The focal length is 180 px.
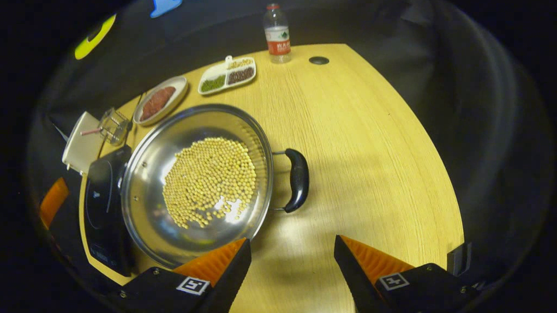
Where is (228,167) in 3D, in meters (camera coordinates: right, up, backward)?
(-0.081, -0.020, -0.277)

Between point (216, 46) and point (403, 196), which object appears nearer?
point (403, 196)

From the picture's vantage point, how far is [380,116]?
11.53 inches

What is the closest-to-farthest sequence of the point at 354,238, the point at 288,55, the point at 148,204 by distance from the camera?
the point at 354,238
the point at 148,204
the point at 288,55

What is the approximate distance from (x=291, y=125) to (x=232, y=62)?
1.124 feet

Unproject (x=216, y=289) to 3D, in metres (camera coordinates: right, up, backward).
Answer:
(-0.035, -0.079, -0.063)

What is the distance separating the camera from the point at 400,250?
17.2cm

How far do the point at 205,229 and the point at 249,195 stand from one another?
0.313 feet

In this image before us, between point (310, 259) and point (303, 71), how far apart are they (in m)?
0.45

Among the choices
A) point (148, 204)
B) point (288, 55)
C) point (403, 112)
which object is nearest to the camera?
point (148, 204)

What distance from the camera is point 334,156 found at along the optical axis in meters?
0.27

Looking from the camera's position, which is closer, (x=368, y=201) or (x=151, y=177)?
(x=368, y=201)

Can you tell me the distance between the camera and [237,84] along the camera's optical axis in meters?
0.39

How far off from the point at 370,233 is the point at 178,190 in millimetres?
322

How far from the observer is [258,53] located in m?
0.49

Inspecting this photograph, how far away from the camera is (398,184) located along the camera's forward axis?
0.734 feet

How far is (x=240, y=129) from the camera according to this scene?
267 millimetres

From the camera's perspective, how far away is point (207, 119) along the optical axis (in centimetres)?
28.4

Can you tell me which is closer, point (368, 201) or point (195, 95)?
point (368, 201)

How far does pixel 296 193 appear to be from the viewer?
0.19 m

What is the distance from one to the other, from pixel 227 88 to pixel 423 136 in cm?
46.0

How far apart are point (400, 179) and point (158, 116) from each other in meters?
0.56

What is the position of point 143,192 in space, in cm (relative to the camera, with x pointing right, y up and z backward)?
(-25.9, -7.1, -25.3)
